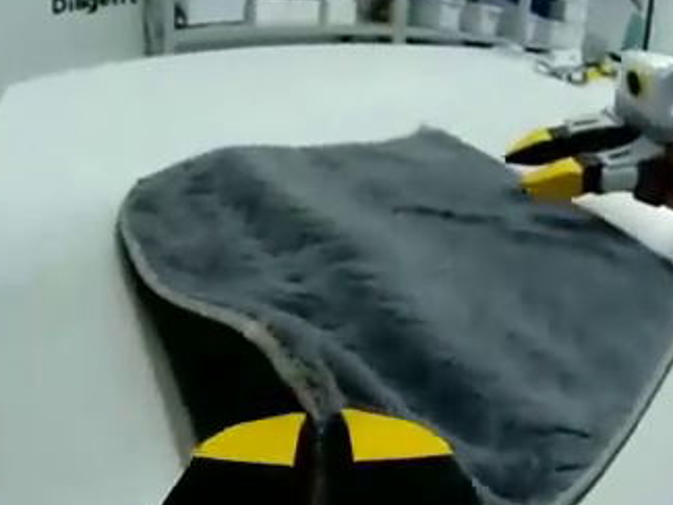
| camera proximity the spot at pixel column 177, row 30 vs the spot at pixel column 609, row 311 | The spot at pixel column 609, row 311 |
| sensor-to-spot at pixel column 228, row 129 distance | 484 mm |
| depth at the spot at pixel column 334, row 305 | 221 mm |
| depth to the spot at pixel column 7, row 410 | 154 mm |
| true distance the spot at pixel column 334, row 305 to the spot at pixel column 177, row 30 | 2259 mm |
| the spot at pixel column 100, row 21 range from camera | 2039 mm |
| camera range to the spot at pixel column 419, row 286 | 235 mm |
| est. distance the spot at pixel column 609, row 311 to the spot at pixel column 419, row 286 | 130 mm |
